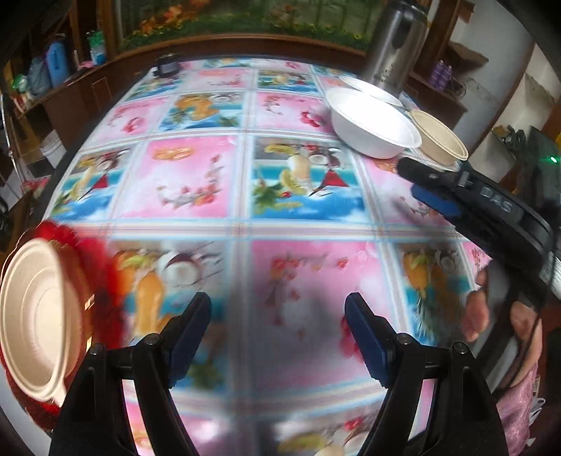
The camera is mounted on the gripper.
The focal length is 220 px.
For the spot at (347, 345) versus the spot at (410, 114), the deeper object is the spot at (410, 114).
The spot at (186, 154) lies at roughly 23 cm from the camera.
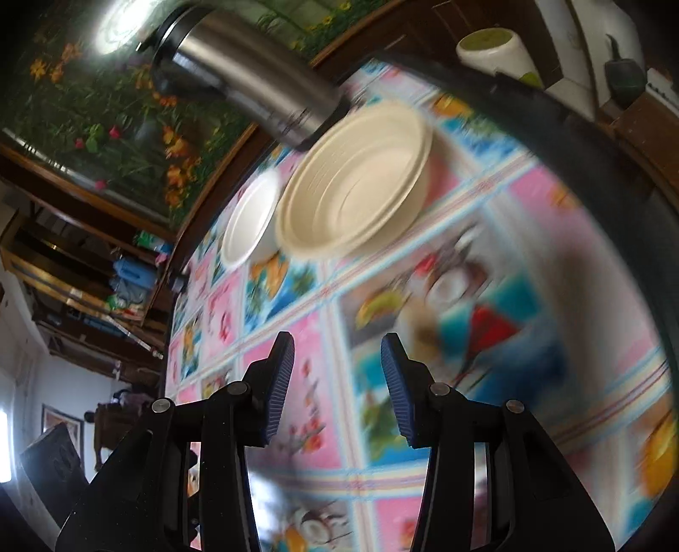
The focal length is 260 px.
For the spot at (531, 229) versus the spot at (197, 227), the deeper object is the spot at (197, 227).
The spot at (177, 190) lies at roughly 118 cm from the camera.
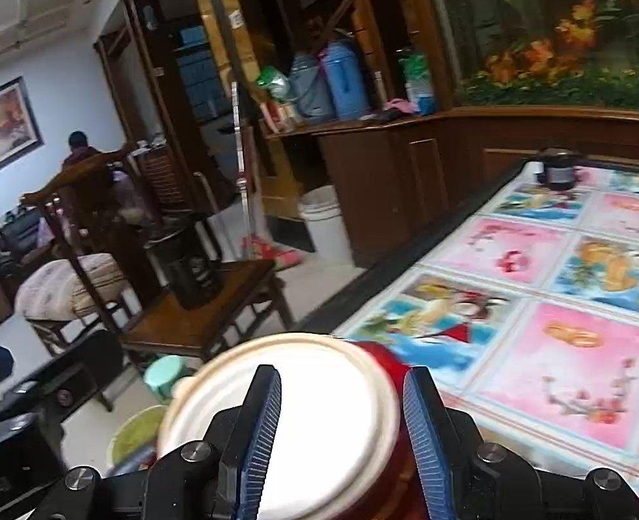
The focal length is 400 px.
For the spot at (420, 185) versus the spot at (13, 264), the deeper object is the spot at (13, 264).
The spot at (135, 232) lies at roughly 117 cm from the camera.
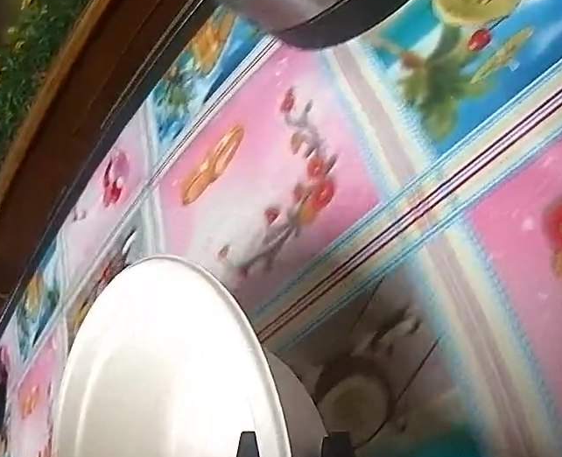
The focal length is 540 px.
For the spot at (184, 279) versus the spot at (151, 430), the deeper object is the spot at (151, 430).
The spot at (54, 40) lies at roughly 100 cm from the camera.
